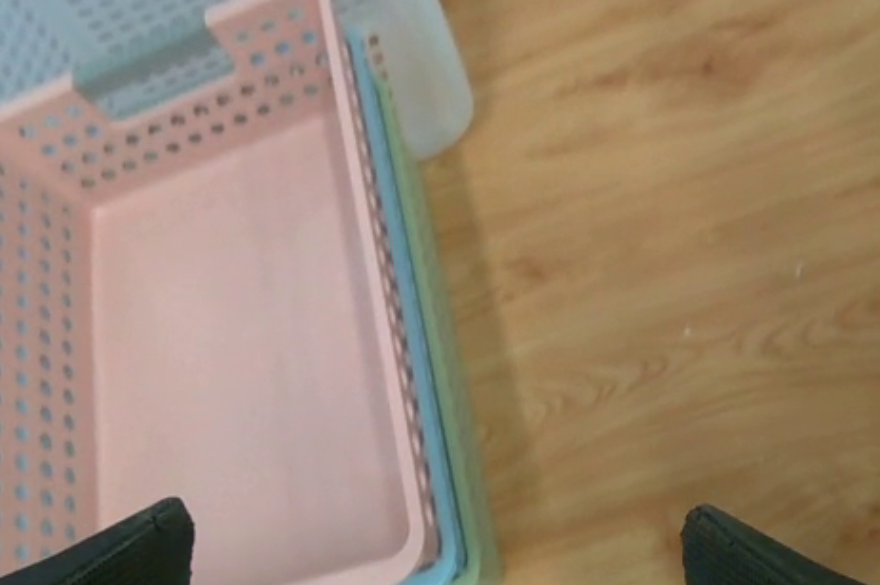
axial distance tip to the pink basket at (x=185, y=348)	9in
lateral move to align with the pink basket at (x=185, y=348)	6in to the left
